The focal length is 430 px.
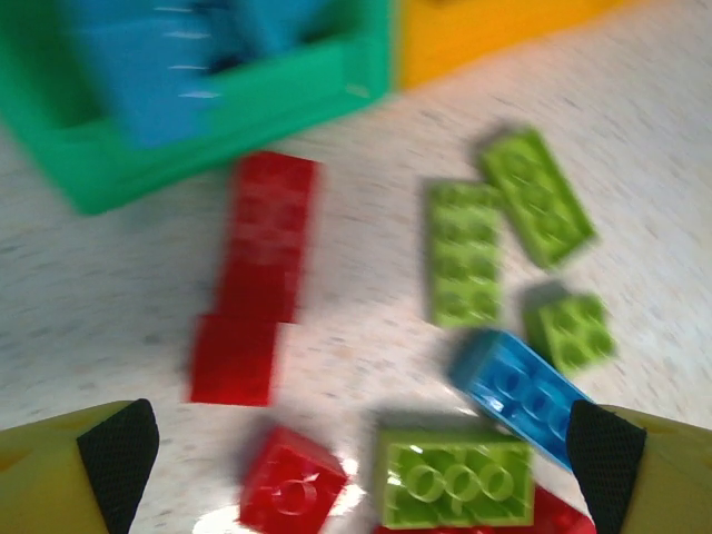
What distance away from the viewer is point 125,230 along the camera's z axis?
16.8cm

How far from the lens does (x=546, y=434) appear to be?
189 millimetres

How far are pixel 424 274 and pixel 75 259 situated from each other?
5.60 inches

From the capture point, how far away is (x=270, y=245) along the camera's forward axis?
16.3cm

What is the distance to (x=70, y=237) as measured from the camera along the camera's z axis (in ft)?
0.534

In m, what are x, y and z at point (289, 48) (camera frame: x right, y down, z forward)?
(-0.023, -0.074, 0.147)

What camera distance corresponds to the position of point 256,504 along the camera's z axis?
15.3 centimetres

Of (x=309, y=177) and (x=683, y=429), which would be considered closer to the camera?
(x=683, y=429)

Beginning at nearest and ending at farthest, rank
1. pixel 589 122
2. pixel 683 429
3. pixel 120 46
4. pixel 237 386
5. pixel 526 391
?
1. pixel 683 429
2. pixel 120 46
3. pixel 237 386
4. pixel 526 391
5. pixel 589 122

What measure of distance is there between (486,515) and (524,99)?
19.3 cm

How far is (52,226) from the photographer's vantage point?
161mm

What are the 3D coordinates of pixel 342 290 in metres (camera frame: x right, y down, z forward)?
(-0.006, 0.011, 0.188)

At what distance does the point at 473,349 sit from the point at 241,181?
0.122 metres

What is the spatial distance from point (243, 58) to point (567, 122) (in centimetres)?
16.6

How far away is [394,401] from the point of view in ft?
0.626

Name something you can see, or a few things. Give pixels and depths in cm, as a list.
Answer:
- red lego [292,481]: 15.7 cm
- lime lego [454,477]: 17.5 cm
- blue lego [517,389]: 18.4 cm

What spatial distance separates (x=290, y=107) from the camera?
5.98 inches

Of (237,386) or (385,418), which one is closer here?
(237,386)
